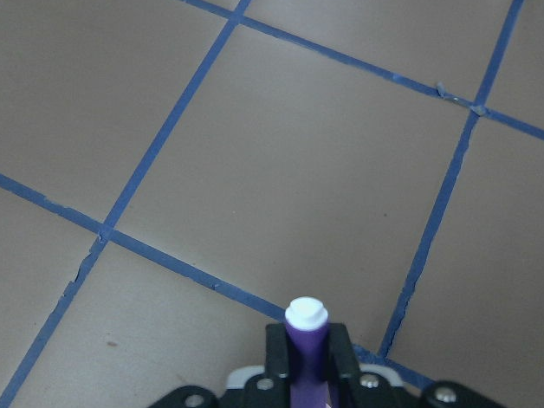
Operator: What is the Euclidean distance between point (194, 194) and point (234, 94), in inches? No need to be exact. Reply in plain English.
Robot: The Euclidean distance from point (194, 194) to point (234, 94) measures 4 inches.
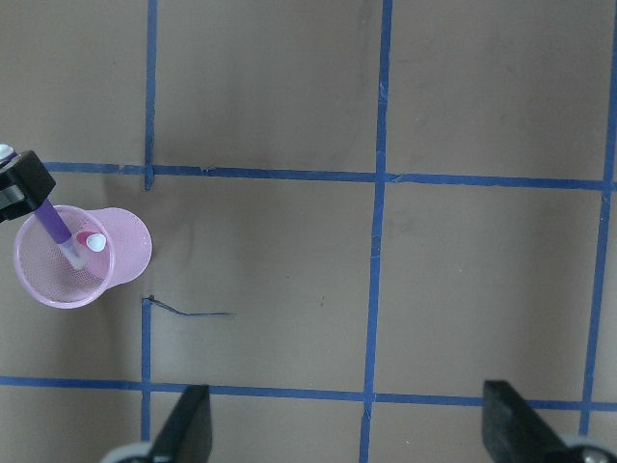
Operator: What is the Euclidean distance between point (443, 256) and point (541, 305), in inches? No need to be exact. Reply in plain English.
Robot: The Euclidean distance from point (443, 256) to point (541, 305) measures 5 inches.
